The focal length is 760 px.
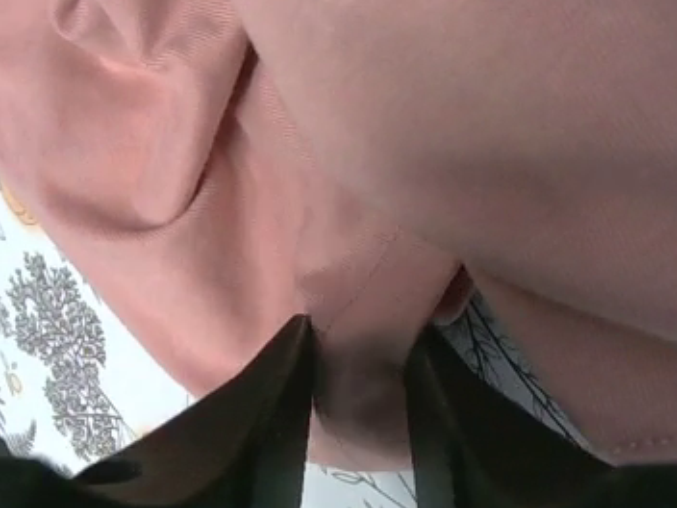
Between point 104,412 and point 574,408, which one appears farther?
point 104,412

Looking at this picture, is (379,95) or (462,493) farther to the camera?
(379,95)

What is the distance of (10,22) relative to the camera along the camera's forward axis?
0.19 metres

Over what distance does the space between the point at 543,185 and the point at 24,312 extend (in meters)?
0.22

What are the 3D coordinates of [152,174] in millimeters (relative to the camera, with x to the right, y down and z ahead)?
(-39, -17, 159)

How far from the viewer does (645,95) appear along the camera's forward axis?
0.07 meters

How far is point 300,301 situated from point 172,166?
3.8cm

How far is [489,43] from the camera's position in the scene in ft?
0.26

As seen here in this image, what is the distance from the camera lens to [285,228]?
0.523 feet

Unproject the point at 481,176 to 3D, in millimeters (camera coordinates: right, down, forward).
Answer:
(17, -9, 89)

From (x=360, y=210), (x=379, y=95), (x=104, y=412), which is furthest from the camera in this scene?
(x=104, y=412)

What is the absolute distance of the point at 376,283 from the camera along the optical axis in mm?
131

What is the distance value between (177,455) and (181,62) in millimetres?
83

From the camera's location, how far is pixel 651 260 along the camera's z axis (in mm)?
82

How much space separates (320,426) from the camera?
148mm

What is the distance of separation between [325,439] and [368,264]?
1.55 inches

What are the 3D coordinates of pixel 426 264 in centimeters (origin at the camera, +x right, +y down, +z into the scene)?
(1.4, 0.2, 12.4)

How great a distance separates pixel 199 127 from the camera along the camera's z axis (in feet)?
0.48

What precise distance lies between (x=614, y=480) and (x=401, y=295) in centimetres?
9.4

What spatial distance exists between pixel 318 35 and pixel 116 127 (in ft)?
0.31

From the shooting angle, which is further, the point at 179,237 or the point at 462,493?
the point at 179,237

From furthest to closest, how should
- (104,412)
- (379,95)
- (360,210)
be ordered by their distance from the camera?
1. (104,412)
2. (360,210)
3. (379,95)

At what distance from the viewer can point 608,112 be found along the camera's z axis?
7.6 centimetres
